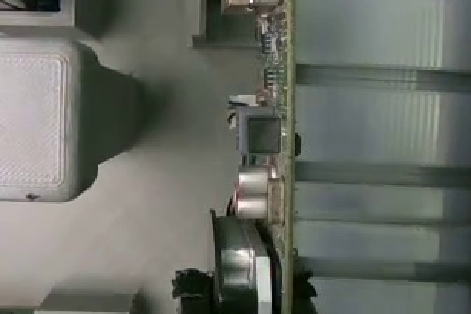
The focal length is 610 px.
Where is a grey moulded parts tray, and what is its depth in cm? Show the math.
Pixel: (25, 114)
Edge pixels: (31, 39), (31, 199)
Apparent size = 199 - 39 = 160 px
Real size ~ 2.8 cm
Distance from the camera = focal length * real size / apparent size = 610 * 2.8 / 160 = 10.7 cm
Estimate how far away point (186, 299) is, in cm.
13.2
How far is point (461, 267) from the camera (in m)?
0.25
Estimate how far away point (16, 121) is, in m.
0.10
